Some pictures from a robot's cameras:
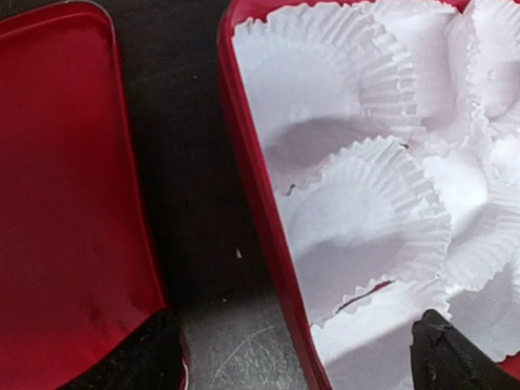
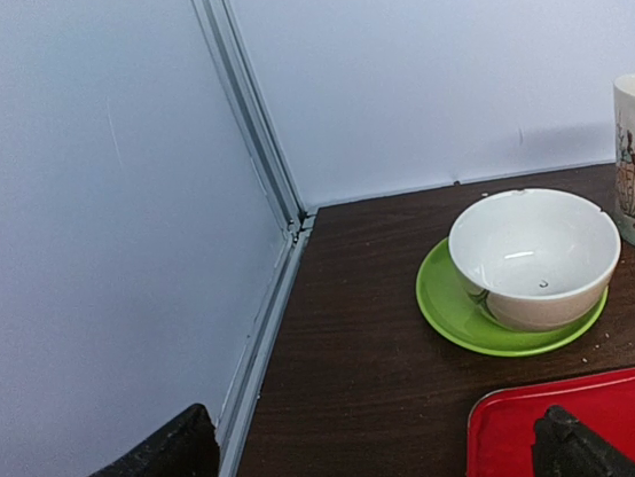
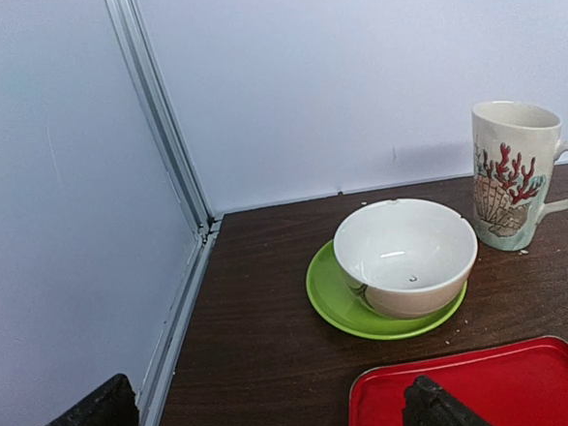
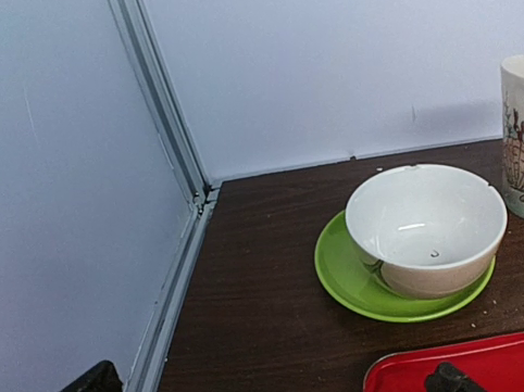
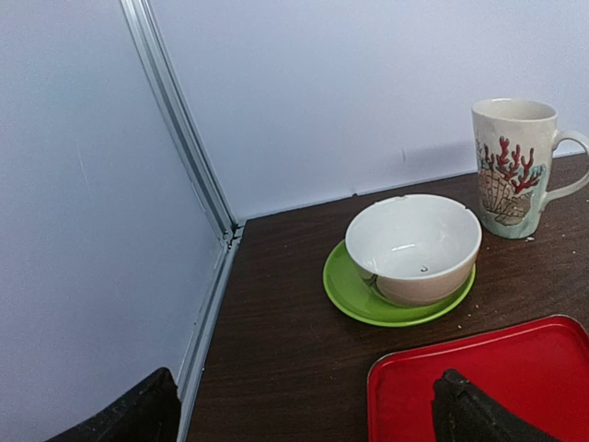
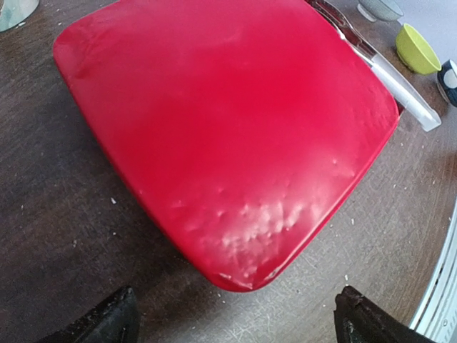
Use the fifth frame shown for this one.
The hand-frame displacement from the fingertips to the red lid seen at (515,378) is 16 cm right, 9 cm down and 5 cm forward.
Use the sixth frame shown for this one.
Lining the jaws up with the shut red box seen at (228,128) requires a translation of 0 cm left and 6 cm up.
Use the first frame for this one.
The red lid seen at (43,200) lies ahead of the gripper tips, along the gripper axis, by 4 cm.
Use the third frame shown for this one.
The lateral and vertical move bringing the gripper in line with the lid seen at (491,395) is 16 cm right and 9 cm down.
